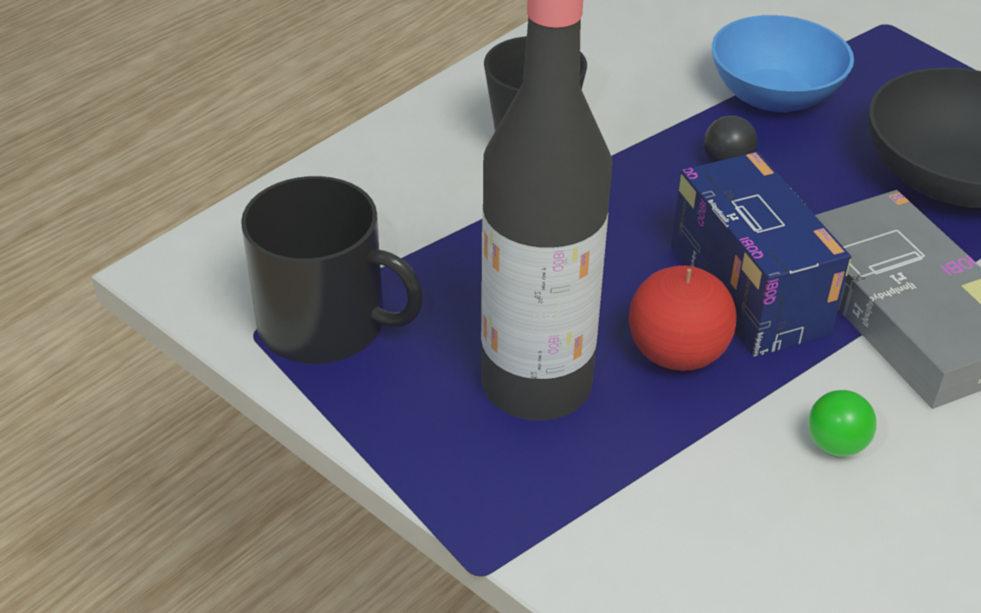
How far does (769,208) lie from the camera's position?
932 millimetres

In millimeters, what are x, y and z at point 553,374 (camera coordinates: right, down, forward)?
(40, 43, 857)

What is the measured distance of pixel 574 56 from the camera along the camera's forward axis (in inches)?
28.62

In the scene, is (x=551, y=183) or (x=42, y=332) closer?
(x=551, y=183)

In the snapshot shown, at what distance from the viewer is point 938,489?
848 millimetres

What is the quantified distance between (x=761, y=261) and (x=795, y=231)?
42 millimetres

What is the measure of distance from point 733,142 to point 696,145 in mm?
58

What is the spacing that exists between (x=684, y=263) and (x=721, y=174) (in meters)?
0.077

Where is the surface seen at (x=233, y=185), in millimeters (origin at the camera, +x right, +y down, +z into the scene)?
(-426, -201, 2218)

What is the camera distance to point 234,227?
1030mm

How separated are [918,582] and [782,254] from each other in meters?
0.231

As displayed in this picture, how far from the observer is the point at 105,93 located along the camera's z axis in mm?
2408

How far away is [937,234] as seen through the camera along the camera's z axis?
3.198 ft

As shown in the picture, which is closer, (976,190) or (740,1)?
(976,190)

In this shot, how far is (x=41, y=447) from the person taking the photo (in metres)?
1.798

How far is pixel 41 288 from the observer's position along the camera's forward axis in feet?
6.652

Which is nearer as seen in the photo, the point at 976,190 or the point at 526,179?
the point at 526,179

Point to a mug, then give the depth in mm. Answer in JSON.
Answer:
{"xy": [324, 289], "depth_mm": 876}
